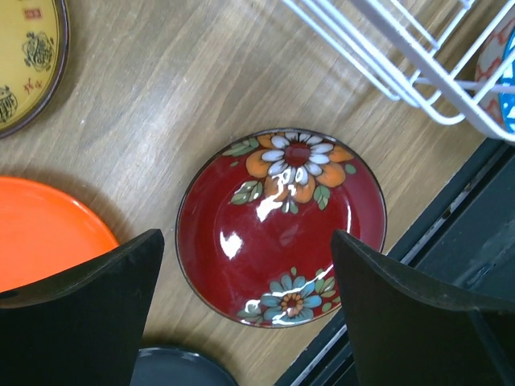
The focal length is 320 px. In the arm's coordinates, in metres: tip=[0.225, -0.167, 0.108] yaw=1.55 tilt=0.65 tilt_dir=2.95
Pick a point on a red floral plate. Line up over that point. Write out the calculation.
Red floral plate: at (263, 207)
Where the gripper would land: (236, 195)
Gap right in the picture ≈ 0.020 m
Gap up in the picture ≈ -0.010 m
Picture right, in the arm's axes = (cos(yaw), sin(yaw)) = (cos(1.55), sin(1.55)) = (0.021, 1.000)
Picture up, in the arm's axes = (-sin(yaw), cos(yaw)) = (-1.000, 0.021)
Move = gap right × picture right + gap up × picture up = 0.020 × (0.021, 1.000) + (-0.010) × (-1.000, 0.021) = (0.010, 0.020) m
Goal = tip + move = (0.225, -0.167) + (0.010, 0.020) = (0.235, -0.147) m
Length of the move = √(0.010² + 0.020²) = 0.022 m
Lined up before the move (within 0.02 m)? 0.022 ≥ 0.02, so no
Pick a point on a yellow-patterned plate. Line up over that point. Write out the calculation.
Yellow-patterned plate: at (35, 27)
Where the gripper would land: (236, 195)
Gap right in the picture ≈ -0.120 m
Gap up in the picture ≈ 0.110 m
Picture right, in the arm's axes = (cos(yaw), sin(yaw)) = (cos(1.55), sin(1.55)) = (0.021, 1.000)
Picture up, in the arm's axes = (-sin(yaw), cos(yaw)) = (-1.000, 0.021)
Move = gap right × picture right + gap up × picture up = -0.120 × (0.021, 1.000) + 0.110 × (-1.000, 0.021) = (-0.113, -0.118) m
Goal = tip + move = (0.225, -0.167) + (-0.113, -0.118) = (0.112, -0.285) m
Length of the move = √((-0.113)² + (-0.118)²) = 0.163 m
Lined up before the move (within 0.02 m)? 0.163 ≥ 0.02, so no
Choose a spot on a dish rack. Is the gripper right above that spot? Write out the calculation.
Dish rack: at (399, 82)
Where the gripper would land: (236, 195)
Gap right in the picture ≈ 0.076 m
Gap up in the picture ≈ 0.072 m
Picture right, in the arm's axes = (cos(yaw), sin(yaw)) = (cos(1.55), sin(1.55)) = (0.021, 1.000)
Picture up, in the arm's axes = (-sin(yaw), cos(yaw)) = (-1.000, 0.021)
Move = gap right × picture right + gap up × picture up = 0.076 × (0.021, 1.000) + 0.072 × (-1.000, 0.021) = (-0.070, 0.078) m
Goal = tip + move = (0.225, -0.167) + (-0.070, 0.078) = (0.155, -0.089) m
Length of the move = √((-0.070)² + 0.078²) = 0.105 m
Lined up (within 0.02 m)? 0.105 ≥ 0.02, so no
